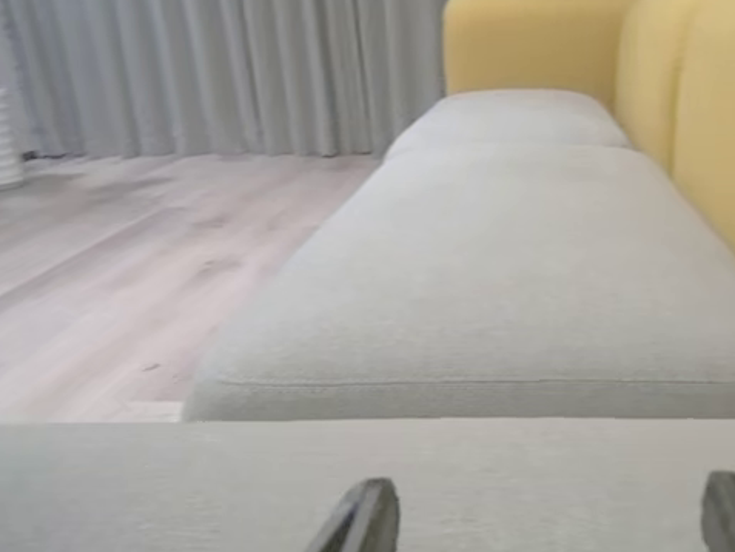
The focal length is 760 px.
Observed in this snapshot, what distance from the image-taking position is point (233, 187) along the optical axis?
3.254m

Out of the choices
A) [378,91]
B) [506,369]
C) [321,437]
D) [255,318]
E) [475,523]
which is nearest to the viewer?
[475,523]

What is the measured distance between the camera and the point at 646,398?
1.880 feet

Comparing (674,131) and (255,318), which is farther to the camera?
(674,131)

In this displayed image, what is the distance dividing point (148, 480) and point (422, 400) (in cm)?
24.8

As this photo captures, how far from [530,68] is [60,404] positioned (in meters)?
1.961

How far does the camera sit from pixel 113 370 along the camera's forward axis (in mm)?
1580

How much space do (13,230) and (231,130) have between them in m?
1.441

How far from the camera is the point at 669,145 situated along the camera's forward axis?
1.585 meters

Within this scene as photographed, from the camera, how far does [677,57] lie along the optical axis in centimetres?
154.7

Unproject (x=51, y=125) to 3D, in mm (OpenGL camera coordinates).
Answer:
(-1445, 666, -4175)

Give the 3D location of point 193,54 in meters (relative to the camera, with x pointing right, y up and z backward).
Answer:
(-0.749, 0.966, -3.953)

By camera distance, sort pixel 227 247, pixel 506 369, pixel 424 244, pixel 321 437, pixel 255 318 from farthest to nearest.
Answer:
pixel 227 247 > pixel 424 244 > pixel 255 318 > pixel 506 369 > pixel 321 437

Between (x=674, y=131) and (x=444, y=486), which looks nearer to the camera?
(x=444, y=486)

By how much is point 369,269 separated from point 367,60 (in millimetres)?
3118

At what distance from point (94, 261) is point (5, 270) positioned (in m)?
0.227

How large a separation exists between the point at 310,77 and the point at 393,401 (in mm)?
3391

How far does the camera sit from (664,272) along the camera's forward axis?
744 mm

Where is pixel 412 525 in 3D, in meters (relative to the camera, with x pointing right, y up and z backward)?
(0.018, -0.114, -0.342)

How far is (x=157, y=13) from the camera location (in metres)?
3.930

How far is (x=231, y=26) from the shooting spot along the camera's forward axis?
387.4 cm

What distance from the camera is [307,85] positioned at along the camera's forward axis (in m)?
3.864

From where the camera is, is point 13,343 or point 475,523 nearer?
point 475,523
